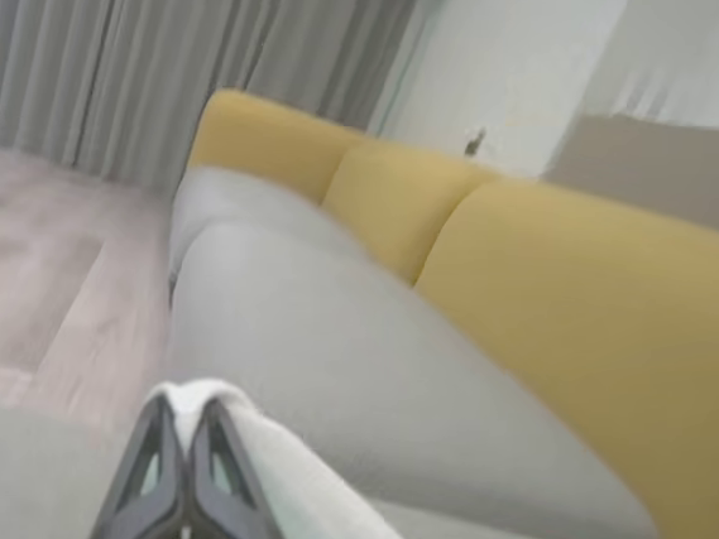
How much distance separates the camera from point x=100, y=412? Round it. 110 cm.
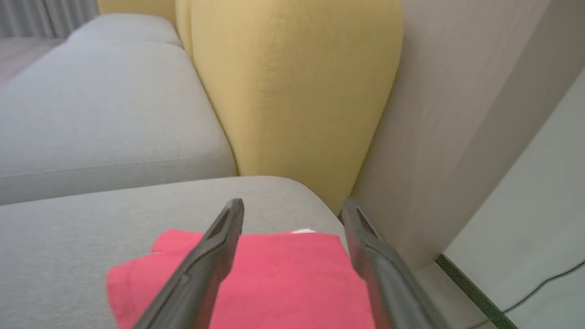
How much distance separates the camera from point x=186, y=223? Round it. 29 cm.
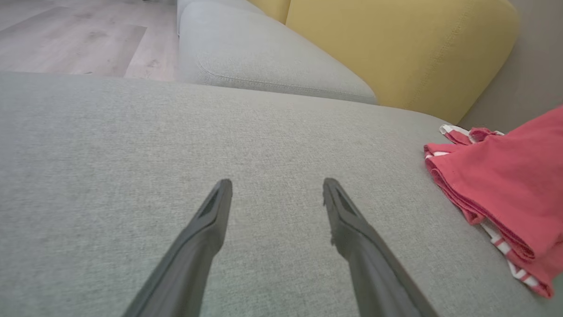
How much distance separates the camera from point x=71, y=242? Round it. 12 cm.
